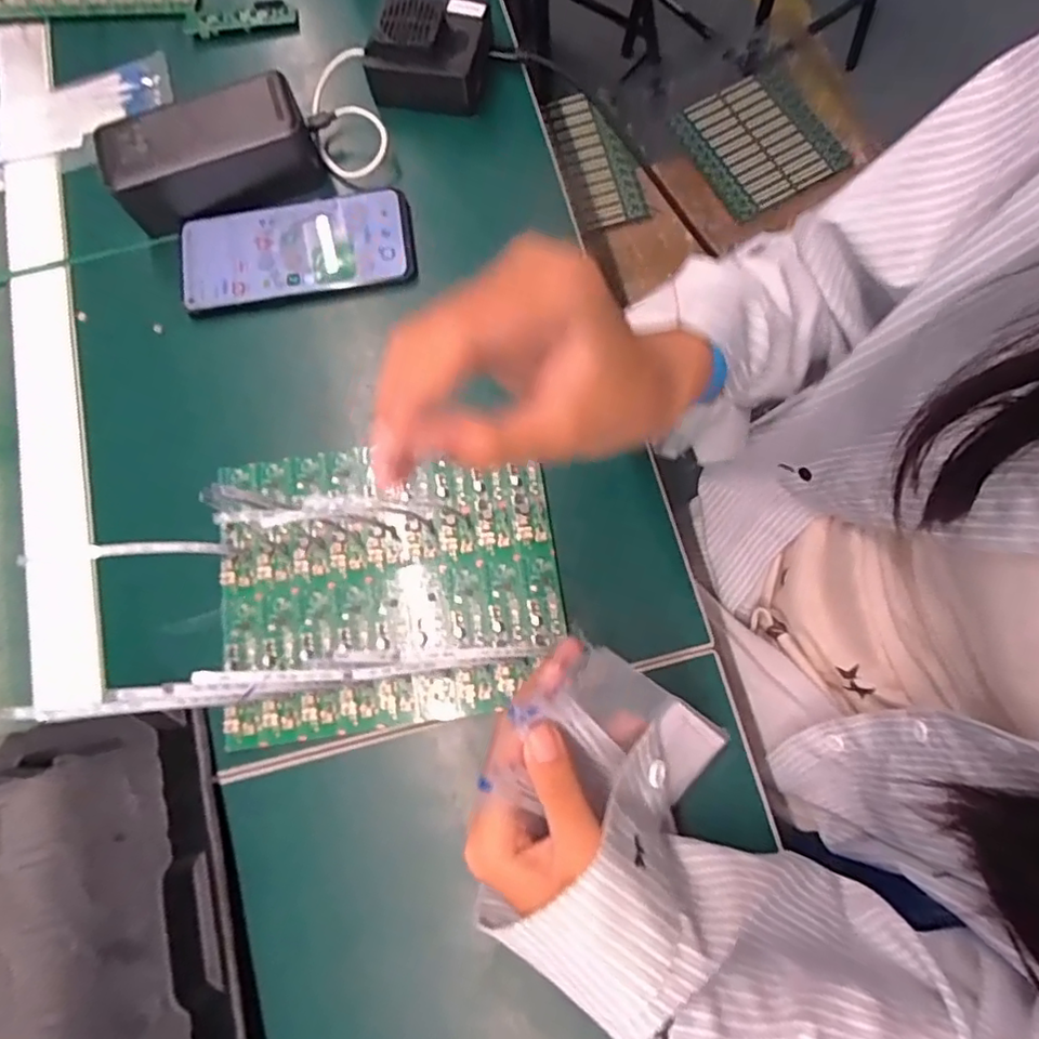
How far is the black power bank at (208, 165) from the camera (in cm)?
43.6
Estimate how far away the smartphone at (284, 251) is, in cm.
43.8
